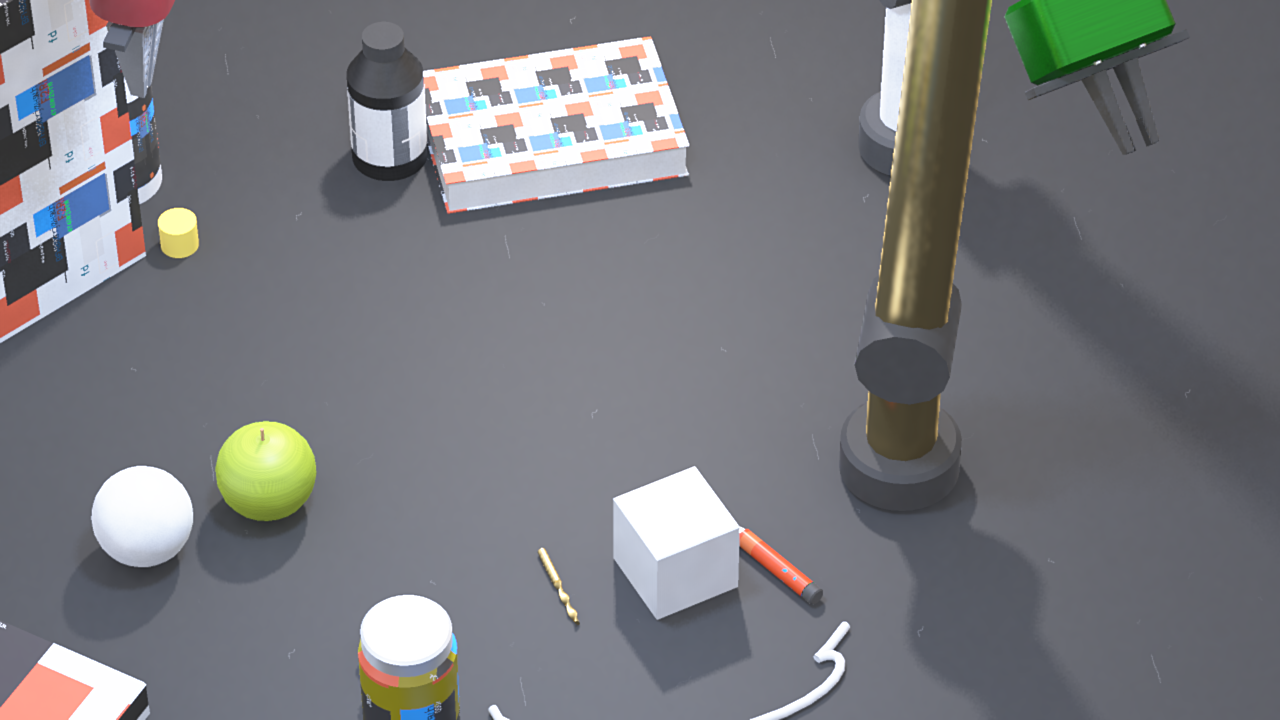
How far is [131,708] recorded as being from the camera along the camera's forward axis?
8.366 ft

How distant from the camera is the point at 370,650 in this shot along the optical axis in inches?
95.32

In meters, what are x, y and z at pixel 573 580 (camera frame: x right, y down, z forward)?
(-0.044, 0.147, 2.658)

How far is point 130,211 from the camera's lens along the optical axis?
9.285 feet

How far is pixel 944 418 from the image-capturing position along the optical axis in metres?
2.71

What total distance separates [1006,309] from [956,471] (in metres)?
0.18

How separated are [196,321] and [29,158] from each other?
0.595ft

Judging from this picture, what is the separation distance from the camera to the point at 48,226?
2.78m

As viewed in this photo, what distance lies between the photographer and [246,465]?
2652mm

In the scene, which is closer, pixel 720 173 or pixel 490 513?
pixel 490 513

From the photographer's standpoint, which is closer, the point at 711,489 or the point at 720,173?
the point at 711,489

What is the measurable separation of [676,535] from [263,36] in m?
0.64

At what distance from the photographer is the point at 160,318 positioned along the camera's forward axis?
9.274 feet

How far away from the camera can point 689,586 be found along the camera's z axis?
103.38 inches

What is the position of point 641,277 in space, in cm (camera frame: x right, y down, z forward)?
(0.1, -5.9, 285.6)

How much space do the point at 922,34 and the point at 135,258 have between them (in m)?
0.70
